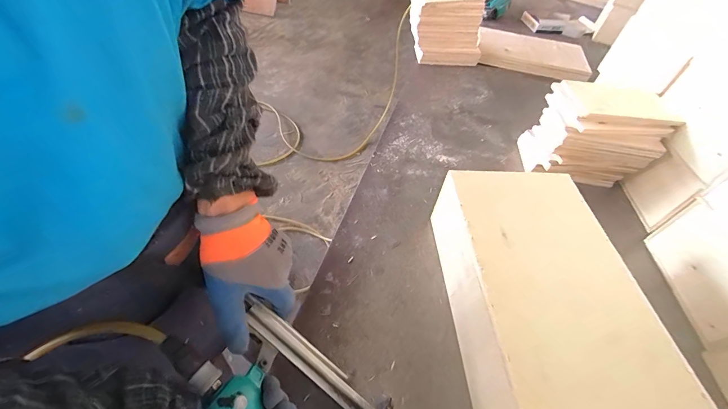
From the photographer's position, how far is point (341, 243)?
1.912ft

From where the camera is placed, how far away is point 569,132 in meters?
0.599

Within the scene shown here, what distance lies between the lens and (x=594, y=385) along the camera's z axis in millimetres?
341

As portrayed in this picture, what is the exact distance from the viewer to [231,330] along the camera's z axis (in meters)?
0.348

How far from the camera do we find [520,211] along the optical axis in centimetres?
48.1

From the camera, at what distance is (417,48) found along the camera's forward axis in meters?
0.985

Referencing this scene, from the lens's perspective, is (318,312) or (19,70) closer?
(19,70)

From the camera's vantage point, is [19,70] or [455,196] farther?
[455,196]

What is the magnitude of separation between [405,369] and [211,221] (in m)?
0.314

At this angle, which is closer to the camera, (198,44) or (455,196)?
(198,44)

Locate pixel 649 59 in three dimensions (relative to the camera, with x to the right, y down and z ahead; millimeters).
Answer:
(730, -371, 849)

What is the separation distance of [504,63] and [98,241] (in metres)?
1.156

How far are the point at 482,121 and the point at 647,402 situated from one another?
2.154 ft

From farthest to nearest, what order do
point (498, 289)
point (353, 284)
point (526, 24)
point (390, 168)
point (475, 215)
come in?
point (526, 24), point (390, 168), point (353, 284), point (475, 215), point (498, 289)

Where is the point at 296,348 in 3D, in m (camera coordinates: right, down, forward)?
(-0.078, 0.166, 0.383)

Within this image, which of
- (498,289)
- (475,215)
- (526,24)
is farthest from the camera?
(526,24)

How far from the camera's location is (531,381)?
340 millimetres

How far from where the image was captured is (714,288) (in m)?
0.511

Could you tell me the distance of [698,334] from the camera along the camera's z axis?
1.714 feet

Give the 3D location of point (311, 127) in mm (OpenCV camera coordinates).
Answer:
(-317, -466, 1994)

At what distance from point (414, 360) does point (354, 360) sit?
0.083 metres

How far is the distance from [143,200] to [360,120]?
6.125ft

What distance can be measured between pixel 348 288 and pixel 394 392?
157 millimetres
